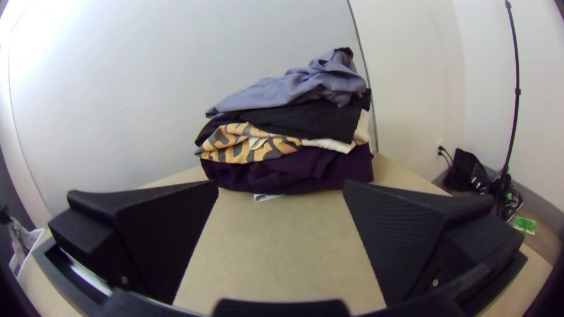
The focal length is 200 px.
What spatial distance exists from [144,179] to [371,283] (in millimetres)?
771

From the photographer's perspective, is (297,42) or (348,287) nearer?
(348,287)

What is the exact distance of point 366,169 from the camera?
259mm

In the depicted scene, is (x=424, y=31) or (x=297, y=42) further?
(x=424, y=31)

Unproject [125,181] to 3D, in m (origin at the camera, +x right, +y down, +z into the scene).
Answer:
(-0.615, 0.185, 0.597)

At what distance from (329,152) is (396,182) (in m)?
0.113

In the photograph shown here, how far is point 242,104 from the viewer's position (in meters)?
0.340

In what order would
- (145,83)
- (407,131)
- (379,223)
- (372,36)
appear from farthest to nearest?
(407,131)
(372,36)
(145,83)
(379,223)

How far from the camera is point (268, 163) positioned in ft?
1.030

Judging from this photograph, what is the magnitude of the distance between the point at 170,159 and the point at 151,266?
681 mm

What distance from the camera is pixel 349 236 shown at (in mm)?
206

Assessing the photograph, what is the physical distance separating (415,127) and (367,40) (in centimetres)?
51.7

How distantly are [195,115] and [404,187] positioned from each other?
0.608 m

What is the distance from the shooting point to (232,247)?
0.774 feet

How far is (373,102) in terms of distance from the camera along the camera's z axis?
2.500ft

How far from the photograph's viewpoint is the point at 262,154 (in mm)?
326

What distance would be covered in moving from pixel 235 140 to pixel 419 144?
39.49 inches

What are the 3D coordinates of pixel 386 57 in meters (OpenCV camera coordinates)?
(0.438, -0.326, 0.723)

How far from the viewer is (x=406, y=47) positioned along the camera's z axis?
0.736m

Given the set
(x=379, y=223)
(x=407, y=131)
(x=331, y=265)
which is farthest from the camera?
(x=407, y=131)

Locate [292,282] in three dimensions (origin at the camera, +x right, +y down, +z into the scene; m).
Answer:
(0.011, 0.154, 0.170)

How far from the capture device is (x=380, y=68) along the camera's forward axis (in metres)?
0.730

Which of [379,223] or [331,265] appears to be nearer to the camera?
[379,223]
